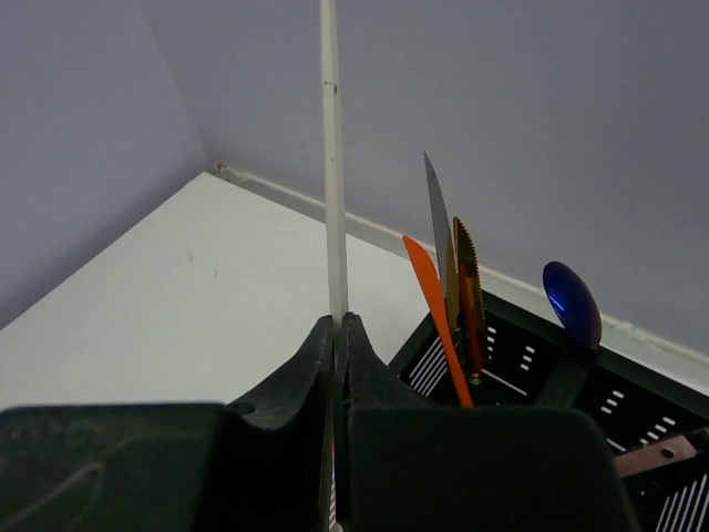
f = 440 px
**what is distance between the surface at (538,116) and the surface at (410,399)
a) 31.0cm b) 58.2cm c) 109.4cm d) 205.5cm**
a)

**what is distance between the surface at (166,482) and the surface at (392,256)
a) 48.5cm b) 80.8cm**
a)

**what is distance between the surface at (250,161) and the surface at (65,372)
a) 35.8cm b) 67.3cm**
a)

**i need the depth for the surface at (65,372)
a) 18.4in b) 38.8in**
a)

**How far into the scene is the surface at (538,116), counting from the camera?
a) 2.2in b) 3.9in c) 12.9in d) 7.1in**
c)

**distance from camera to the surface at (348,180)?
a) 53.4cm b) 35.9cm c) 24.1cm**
a)

